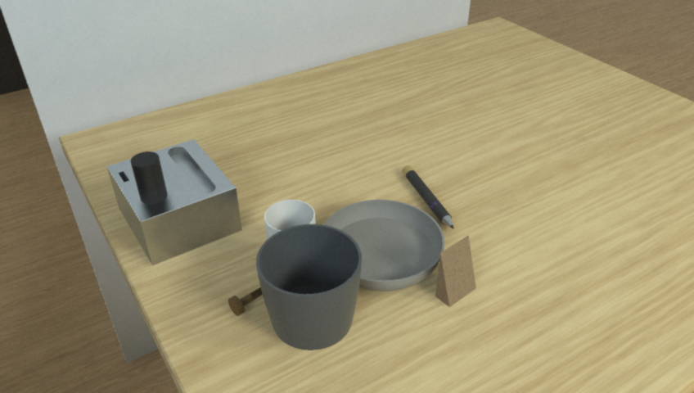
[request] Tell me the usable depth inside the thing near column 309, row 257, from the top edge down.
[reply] 7cm
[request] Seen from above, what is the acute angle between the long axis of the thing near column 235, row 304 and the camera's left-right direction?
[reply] 42°
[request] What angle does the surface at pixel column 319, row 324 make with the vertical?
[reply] 6°
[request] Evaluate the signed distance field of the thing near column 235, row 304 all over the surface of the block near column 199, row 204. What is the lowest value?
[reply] 10cm
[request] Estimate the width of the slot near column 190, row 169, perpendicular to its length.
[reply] 2cm
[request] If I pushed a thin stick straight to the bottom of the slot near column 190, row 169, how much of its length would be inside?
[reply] 1cm
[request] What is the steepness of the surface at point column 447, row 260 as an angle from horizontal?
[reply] 72°
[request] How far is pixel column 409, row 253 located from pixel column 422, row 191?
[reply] 11cm
